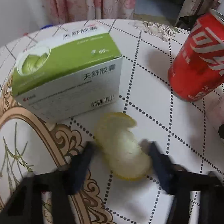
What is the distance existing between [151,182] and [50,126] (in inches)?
5.17

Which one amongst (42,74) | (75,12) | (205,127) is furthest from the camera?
(75,12)

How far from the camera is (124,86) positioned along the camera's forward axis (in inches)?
5.87

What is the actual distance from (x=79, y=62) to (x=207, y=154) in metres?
0.18

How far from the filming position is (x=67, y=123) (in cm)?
13.4

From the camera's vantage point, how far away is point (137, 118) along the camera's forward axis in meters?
0.14

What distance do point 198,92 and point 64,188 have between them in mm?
154

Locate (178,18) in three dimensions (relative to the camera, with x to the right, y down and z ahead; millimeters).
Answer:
(567, -826, 715)

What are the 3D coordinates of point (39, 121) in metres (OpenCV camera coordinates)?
(-0.091, 0.012, 0.135)

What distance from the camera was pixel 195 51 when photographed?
0.08 metres

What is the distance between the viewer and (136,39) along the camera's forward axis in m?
0.18

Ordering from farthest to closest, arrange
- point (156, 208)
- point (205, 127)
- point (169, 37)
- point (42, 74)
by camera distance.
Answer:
point (169, 37) → point (205, 127) → point (156, 208) → point (42, 74)

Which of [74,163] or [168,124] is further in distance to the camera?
[168,124]

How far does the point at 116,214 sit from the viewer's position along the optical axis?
100 mm

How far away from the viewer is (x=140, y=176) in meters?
0.10

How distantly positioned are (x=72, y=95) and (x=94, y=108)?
4.8 cm

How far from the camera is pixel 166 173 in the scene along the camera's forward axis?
0.228ft

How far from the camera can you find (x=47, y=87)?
73 mm

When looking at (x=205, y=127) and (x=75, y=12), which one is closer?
(x=205, y=127)

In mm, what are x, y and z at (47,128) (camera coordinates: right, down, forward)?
(-78, 20, 132)

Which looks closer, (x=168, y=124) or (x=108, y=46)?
(x=108, y=46)

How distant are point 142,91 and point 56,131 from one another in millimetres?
114

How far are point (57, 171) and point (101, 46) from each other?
0.302ft
